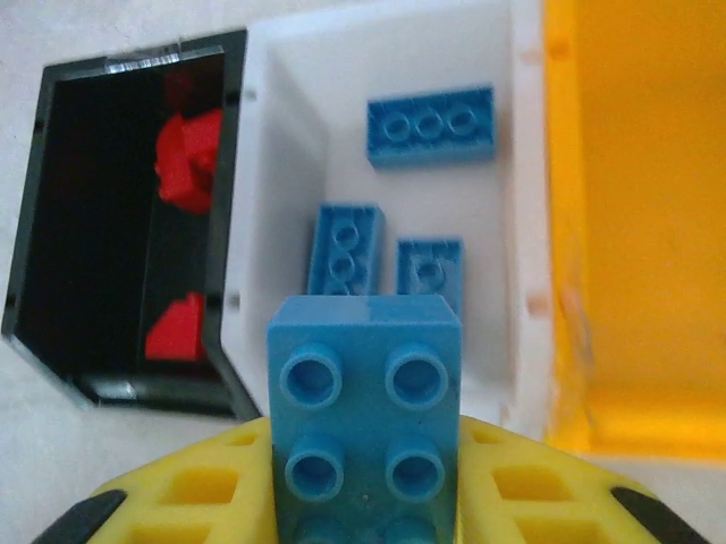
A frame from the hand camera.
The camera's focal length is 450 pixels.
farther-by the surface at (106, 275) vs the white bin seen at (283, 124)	51 mm
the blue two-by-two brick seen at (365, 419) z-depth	73 mm
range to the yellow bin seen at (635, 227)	206 mm
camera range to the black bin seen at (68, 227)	233 mm
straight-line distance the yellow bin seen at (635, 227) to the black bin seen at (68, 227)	283 mm
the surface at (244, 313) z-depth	173 mm
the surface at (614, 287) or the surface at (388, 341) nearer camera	the surface at (388, 341)
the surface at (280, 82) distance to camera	202 mm
